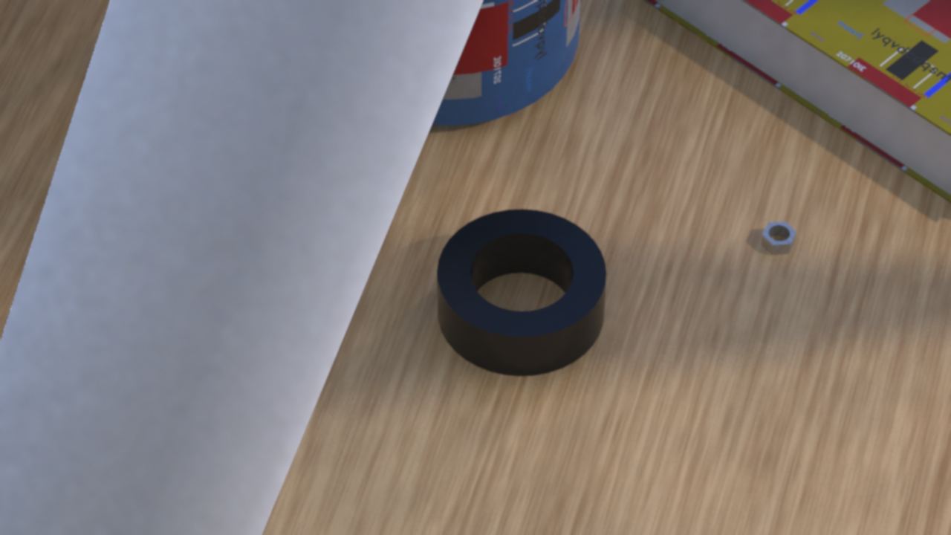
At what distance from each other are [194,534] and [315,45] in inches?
5.60

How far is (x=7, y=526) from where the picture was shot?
74.6 cm

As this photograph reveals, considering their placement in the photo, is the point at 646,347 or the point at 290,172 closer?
the point at 290,172

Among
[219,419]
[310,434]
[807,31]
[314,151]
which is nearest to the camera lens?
[314,151]

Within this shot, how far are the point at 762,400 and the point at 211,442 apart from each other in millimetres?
337

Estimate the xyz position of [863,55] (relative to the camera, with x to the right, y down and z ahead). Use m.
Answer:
(0.126, -0.069, 1.078)

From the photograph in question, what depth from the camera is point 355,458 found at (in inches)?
39.60

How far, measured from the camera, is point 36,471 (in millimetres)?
732

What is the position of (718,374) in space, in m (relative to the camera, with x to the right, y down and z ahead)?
(0.075, 0.033, 1.028)

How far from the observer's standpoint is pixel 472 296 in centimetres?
102.3

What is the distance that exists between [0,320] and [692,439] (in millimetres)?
220

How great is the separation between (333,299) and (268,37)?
7.8 cm

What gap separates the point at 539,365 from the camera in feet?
3.360

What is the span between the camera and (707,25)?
3.677ft

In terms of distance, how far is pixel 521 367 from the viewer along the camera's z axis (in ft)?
3.359

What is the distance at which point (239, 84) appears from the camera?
25.72 inches

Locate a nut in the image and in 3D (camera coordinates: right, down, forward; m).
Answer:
(780, 231), at (0.098, -0.012, 1.064)
